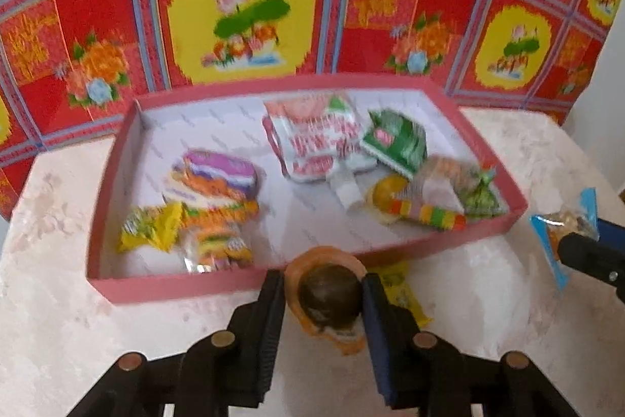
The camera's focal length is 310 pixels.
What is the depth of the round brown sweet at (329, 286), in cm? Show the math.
Actual span: about 2.5 cm
Endpoints: (329, 263), (329, 327)
Span in pixels = 327 - 263 = 64 px
Depth = focal length * actual span / span in pixels = 310 * 2.5 / 64 = 12.1 cm
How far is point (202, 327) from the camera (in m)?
0.148
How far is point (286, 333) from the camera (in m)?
0.152
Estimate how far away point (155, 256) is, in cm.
17.0
